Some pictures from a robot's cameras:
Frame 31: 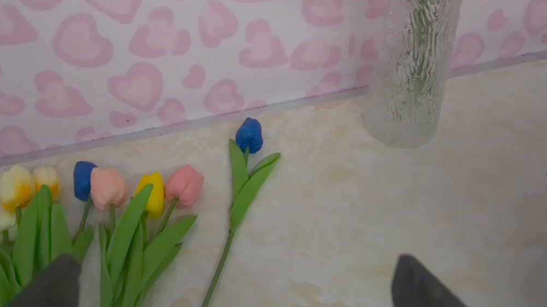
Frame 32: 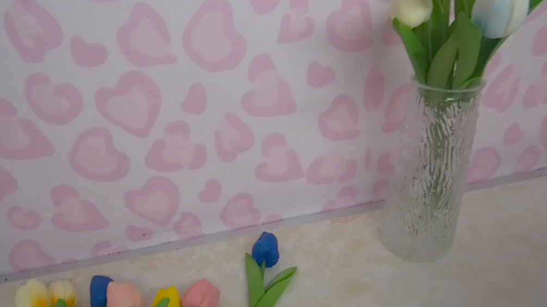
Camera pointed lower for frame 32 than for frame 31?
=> No
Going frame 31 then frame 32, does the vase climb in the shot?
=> No
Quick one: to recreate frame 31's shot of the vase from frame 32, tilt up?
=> No
